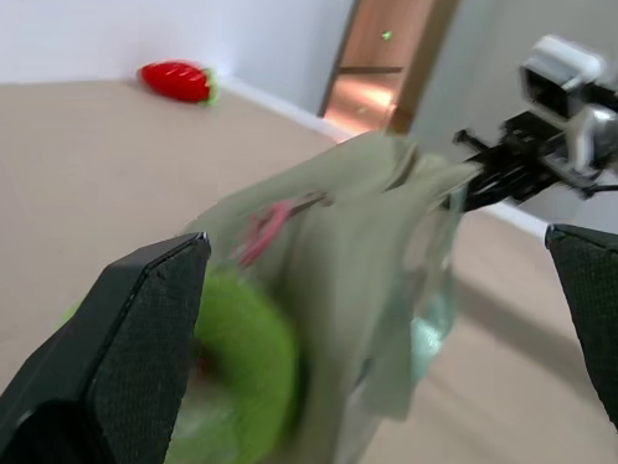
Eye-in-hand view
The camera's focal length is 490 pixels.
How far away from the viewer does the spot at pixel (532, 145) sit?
The spot at pixel (532, 145) sits about 34.8 centimetres away.
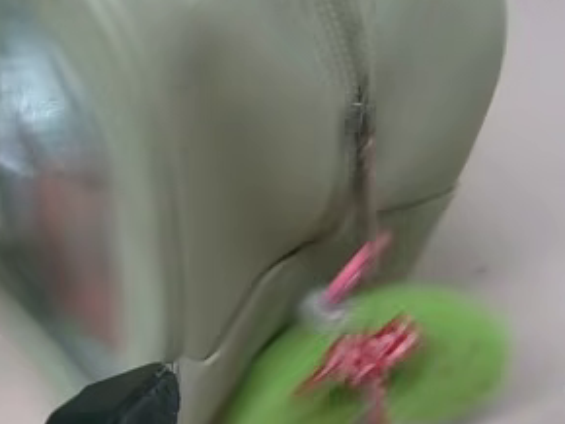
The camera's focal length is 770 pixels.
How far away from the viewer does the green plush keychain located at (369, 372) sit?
The green plush keychain located at (369, 372) sits about 18.2 centimetres away.
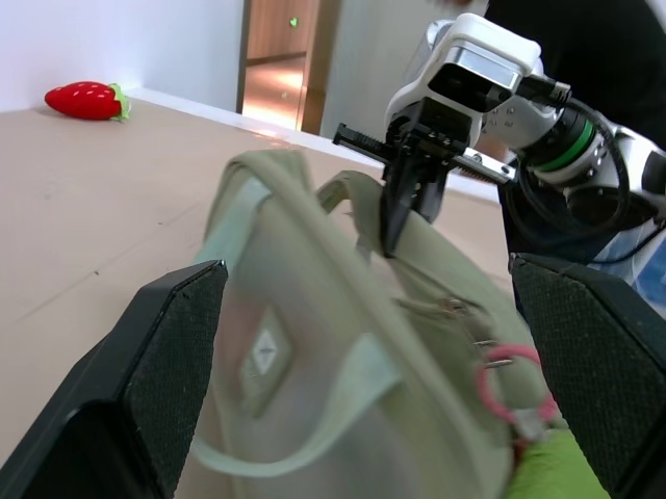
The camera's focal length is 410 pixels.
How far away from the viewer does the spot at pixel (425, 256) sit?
The spot at pixel (425, 256) sits about 23.8 centimetres away.
